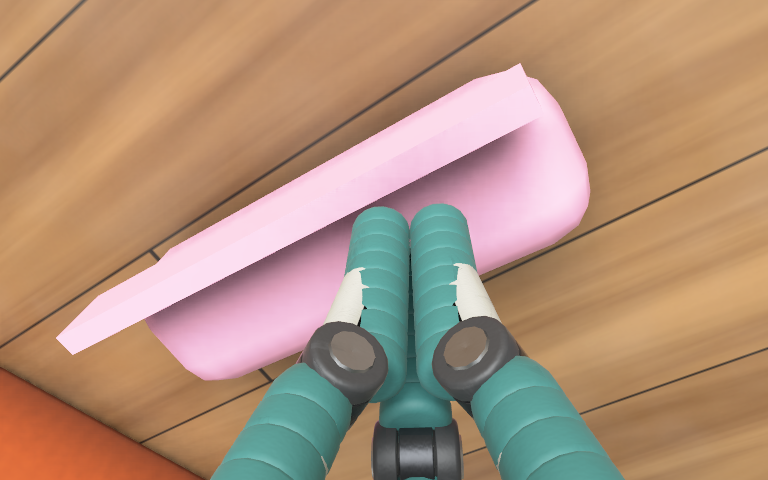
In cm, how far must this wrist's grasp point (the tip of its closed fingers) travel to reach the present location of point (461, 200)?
5.0

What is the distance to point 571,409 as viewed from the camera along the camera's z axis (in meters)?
0.077

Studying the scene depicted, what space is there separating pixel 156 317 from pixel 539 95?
159 mm

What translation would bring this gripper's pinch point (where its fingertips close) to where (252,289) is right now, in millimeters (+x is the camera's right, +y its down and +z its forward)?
(-53, 12, 69)

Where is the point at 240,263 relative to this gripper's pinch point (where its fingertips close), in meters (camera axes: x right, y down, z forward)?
(-0.048, 0.001, 0.034)

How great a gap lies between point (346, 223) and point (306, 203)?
0.032 metres

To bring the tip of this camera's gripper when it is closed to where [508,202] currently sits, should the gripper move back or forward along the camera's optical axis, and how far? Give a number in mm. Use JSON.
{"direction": "forward", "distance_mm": 42}

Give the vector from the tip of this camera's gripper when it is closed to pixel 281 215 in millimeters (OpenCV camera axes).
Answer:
(-35, -13, 27)

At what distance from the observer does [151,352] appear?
289 mm

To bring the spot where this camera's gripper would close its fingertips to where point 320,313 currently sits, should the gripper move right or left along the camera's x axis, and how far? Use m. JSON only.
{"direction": "left", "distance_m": 0.029}

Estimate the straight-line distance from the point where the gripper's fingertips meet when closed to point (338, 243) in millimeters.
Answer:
60

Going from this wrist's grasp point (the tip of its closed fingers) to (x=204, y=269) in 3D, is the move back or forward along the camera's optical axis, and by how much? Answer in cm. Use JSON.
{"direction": "forward", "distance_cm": 3.7}

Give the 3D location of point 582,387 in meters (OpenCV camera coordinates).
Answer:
(0.094, 0.070, 0.266)

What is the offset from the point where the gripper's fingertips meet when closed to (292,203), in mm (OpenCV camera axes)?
(-33, -16, 32)

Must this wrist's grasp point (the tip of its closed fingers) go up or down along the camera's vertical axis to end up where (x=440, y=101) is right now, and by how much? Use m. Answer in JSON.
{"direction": "up", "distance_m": 0.052}

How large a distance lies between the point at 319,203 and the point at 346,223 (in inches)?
1.29

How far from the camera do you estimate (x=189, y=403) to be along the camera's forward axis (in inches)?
11.96

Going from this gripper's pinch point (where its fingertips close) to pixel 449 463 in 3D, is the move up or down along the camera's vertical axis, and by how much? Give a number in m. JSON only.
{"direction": "down", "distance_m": 0.034}

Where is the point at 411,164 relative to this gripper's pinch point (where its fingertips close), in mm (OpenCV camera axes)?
(1, -25, 13)

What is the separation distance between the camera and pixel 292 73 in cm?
21.1
